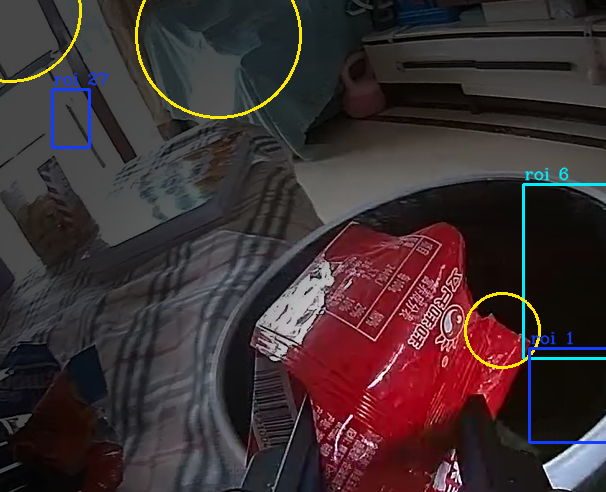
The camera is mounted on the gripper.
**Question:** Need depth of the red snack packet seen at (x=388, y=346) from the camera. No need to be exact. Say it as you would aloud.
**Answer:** ten centimetres

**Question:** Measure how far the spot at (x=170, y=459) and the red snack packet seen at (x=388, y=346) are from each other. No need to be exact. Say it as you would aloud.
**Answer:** seventeen centimetres

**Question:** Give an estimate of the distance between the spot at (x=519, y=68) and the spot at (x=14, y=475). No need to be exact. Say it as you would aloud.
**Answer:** one hundred fifty-one centimetres

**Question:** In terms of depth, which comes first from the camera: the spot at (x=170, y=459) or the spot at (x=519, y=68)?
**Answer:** the spot at (x=170, y=459)

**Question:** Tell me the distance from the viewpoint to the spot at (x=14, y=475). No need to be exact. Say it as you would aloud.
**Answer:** fifteen centimetres

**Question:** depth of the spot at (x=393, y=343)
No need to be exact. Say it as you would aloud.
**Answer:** ten centimetres

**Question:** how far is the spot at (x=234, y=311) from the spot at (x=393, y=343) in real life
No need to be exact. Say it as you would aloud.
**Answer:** seventeen centimetres

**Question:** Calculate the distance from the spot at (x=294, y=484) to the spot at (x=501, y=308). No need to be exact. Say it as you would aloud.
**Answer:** twenty-two centimetres

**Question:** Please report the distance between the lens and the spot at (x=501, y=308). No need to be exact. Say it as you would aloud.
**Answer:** twenty-seven centimetres

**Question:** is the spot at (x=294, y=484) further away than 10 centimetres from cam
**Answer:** no

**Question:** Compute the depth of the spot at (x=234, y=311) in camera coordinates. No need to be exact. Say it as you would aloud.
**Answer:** twenty-six centimetres

